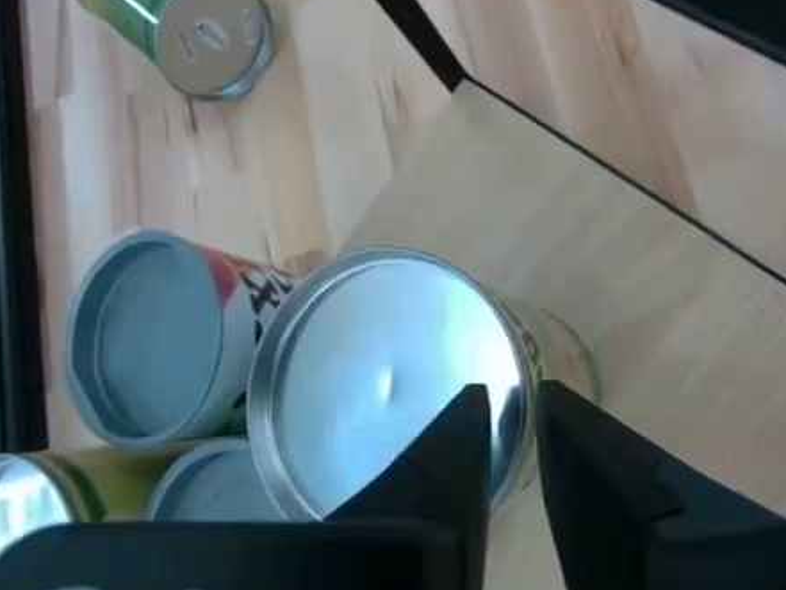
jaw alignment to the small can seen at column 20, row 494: left 136 mm, then down 52 mm
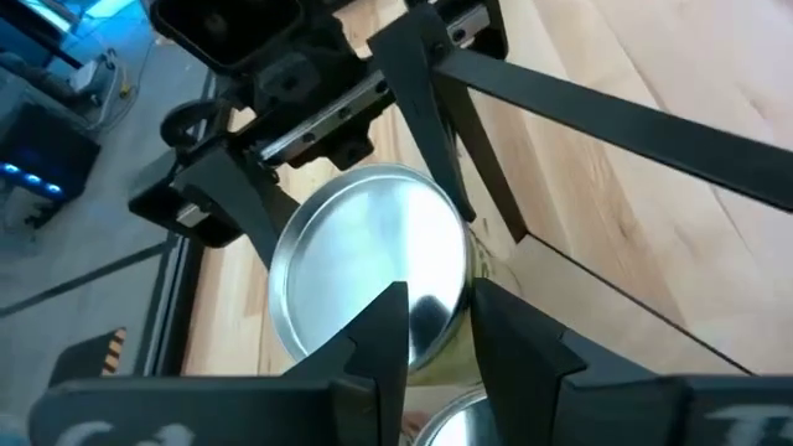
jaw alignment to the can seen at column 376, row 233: left 18 mm, then up 10 mm
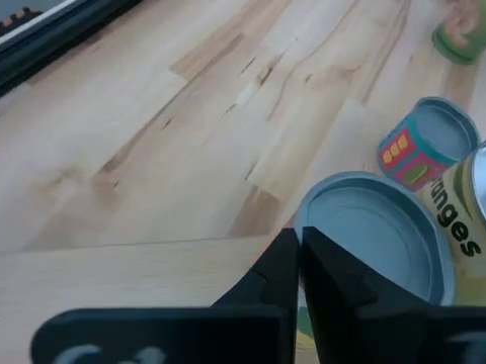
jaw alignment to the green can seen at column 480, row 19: right 235 mm, then up 108 mm
